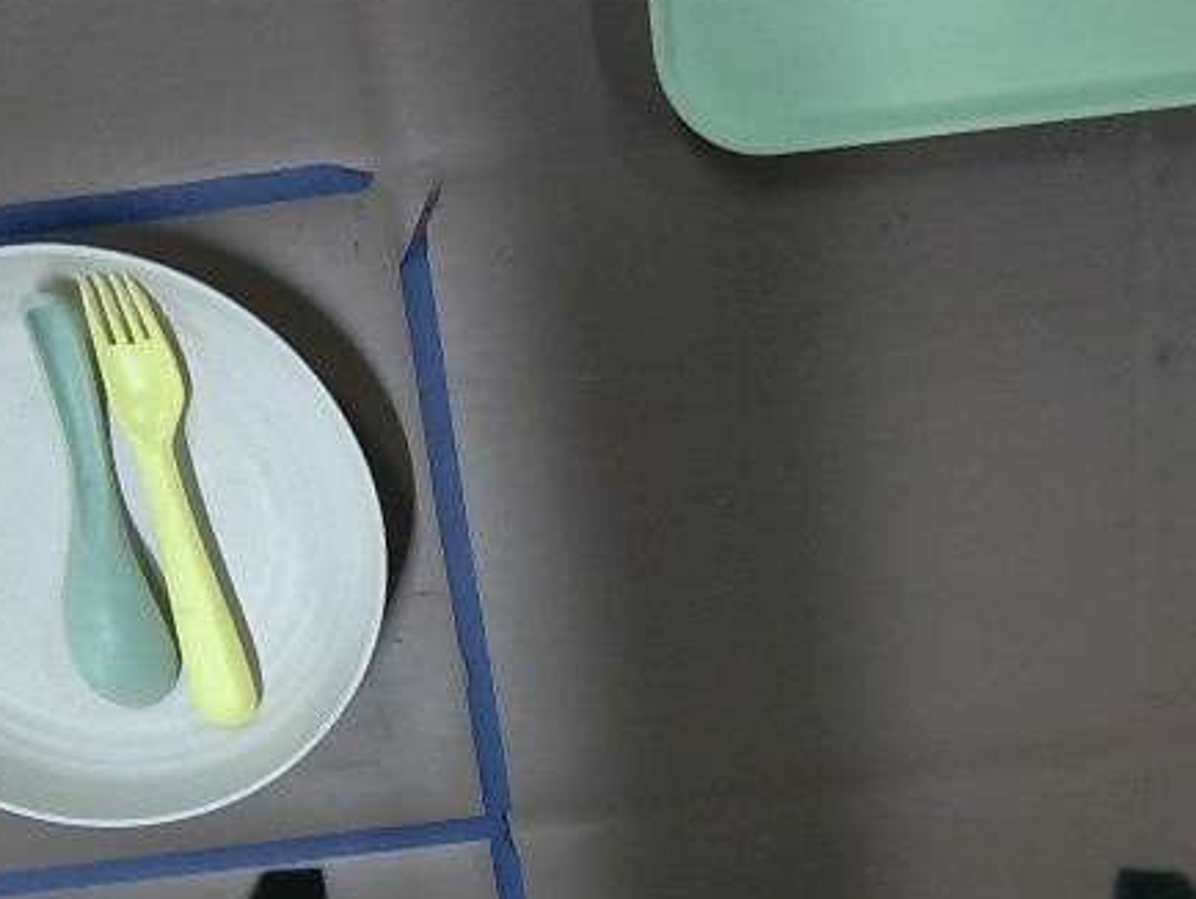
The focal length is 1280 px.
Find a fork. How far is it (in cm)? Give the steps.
Location: (133, 351)
Edge pixels: (115, 273), (234, 727)
Span in the image = sqrt((234 - 115)**2 + (727 - 273)**2) = 469 px
Real span ~ 15.8 cm
Distance from the camera = focal length * real span / span in the image = 1280 * 15.8 / 469 = 43.1 cm
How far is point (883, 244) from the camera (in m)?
0.412
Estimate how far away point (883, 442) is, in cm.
43.0
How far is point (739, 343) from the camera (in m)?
0.421
